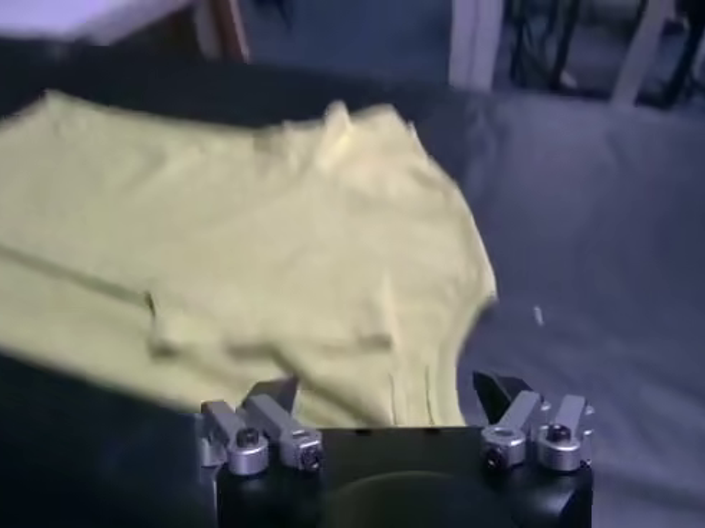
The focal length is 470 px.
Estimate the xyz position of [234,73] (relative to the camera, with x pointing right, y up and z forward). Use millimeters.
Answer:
(-169, 273, 687)

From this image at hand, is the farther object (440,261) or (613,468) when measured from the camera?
(440,261)

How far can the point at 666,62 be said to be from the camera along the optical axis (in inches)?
103.31

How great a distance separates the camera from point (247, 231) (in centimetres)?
43.5

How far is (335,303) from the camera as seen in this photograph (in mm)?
371

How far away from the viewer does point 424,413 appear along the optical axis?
0.30 metres

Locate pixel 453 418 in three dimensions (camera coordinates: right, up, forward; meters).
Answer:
(0.065, -0.099, 0.300)

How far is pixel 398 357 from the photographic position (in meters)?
0.33

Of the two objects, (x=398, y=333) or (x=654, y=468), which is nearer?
(x=654, y=468)

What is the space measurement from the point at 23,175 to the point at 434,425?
500 mm

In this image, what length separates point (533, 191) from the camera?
46.7 centimetres

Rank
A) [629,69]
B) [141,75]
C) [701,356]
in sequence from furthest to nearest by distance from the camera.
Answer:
[629,69] → [141,75] → [701,356]

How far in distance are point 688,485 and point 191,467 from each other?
0.29 metres

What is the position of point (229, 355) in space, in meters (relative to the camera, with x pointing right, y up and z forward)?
(-0.088, -0.066, 0.341)

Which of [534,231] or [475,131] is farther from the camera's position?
[475,131]

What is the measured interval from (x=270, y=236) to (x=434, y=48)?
287.3cm

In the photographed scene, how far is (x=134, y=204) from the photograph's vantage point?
0.47m

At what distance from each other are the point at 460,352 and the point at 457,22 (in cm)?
105.2

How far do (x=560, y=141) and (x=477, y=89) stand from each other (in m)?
0.15

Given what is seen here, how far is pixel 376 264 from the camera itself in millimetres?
399

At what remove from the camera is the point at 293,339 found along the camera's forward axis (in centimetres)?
34.8

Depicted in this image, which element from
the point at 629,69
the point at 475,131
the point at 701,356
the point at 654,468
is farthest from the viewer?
the point at 629,69

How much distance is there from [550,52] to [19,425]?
3019 millimetres
